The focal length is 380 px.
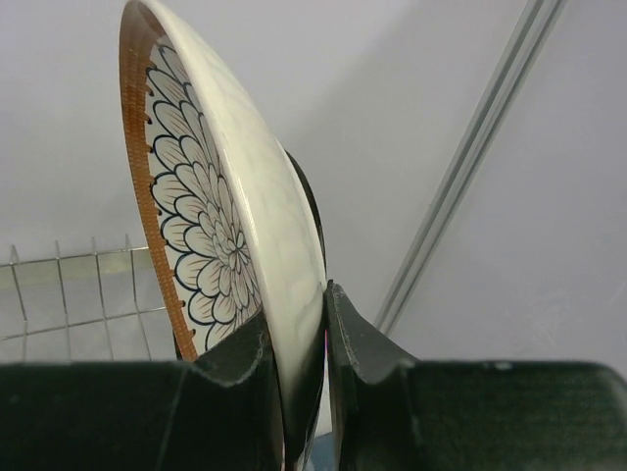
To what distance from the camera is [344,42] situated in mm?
380

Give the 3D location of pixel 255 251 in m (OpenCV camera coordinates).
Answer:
(-0.013, 0.004, 0.090)

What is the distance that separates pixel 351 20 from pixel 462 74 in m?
0.181

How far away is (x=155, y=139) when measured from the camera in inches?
8.33

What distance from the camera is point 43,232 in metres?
0.352

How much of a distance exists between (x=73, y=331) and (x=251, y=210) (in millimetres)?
461

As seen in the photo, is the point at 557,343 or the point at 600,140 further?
the point at 557,343

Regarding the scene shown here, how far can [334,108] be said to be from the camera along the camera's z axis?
422 millimetres

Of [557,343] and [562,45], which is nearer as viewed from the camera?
[562,45]

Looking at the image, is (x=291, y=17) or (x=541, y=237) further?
(x=541, y=237)

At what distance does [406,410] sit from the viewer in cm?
3.4

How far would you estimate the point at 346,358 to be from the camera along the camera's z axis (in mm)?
77

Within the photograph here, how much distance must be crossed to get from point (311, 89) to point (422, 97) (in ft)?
0.510

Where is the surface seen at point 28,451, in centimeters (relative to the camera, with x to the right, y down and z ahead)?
(-2.3, 1.7, 3.1)

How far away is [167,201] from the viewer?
0.748 feet

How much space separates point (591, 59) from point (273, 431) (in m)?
0.524

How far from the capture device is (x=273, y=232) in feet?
0.323

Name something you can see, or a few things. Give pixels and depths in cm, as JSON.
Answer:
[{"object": "plate", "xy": [211, 217], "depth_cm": 22.8}]
